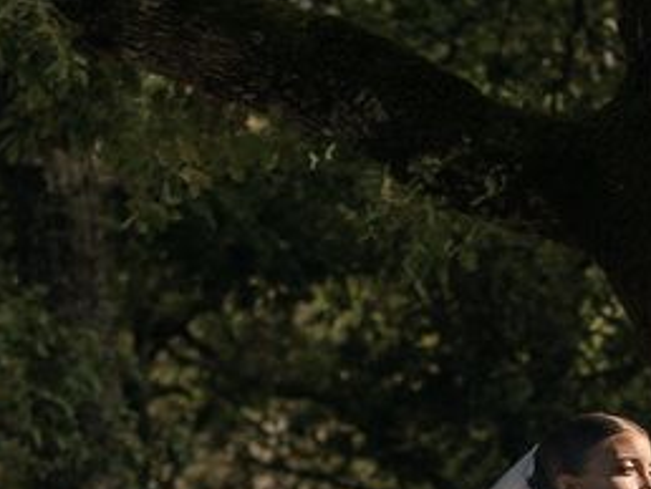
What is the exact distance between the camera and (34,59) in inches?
282

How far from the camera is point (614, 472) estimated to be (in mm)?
7039

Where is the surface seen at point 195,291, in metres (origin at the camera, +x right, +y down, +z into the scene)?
(-1.03, 0.37, 21.59)

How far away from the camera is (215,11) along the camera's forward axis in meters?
6.99

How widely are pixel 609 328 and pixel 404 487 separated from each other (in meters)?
3.32

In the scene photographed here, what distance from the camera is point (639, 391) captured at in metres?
19.2

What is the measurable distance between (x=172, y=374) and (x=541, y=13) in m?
8.41

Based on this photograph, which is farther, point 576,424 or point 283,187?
point 283,187

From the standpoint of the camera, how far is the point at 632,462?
7036 mm

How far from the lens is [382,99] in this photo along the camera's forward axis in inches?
273

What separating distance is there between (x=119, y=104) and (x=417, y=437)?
44.7 ft

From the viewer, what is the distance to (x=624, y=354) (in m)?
19.3

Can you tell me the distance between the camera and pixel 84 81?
7.23 meters

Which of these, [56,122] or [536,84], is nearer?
[56,122]

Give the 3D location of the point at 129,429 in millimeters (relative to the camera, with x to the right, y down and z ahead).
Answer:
(-1126, 1071, 15752)

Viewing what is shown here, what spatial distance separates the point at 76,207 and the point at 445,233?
9091mm

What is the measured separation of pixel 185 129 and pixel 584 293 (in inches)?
443

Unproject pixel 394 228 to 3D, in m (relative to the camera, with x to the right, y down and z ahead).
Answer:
(0.19, -0.04, 7.38)

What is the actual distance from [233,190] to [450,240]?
11710 mm

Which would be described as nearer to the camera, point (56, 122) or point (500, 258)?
point (56, 122)

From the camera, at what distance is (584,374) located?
19579 millimetres
